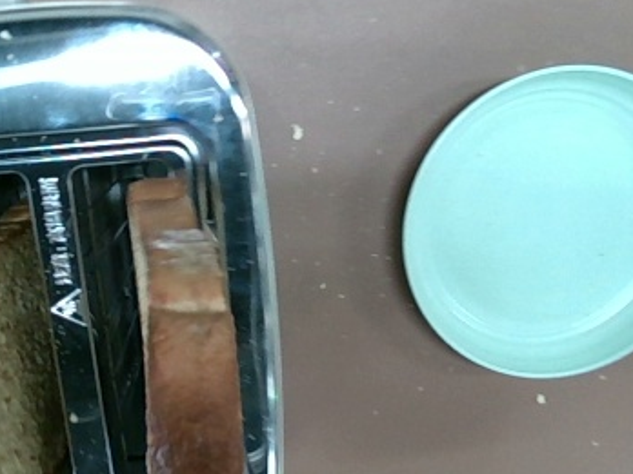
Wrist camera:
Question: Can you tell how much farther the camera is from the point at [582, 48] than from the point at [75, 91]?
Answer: 21.7 centimetres

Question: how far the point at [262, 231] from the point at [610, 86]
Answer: 28.0 centimetres

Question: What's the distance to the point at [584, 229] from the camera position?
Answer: 47.4 centimetres

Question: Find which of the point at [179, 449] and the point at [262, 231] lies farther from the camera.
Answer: The point at [262, 231]

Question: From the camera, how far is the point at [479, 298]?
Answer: 47.3 centimetres

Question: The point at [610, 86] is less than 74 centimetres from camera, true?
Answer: Yes

